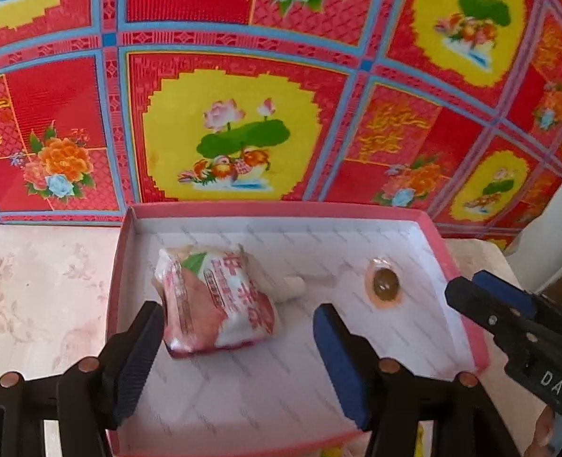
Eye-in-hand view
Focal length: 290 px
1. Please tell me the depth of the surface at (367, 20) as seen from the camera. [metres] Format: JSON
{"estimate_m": 0.129}
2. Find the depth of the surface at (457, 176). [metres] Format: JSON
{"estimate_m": 0.245}
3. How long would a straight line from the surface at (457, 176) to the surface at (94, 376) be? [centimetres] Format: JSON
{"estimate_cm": 30.7}
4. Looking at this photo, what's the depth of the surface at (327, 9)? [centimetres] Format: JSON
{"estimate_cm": 12.2}
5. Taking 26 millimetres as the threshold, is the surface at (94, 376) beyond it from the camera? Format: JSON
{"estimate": true}
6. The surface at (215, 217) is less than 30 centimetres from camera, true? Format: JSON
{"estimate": true}
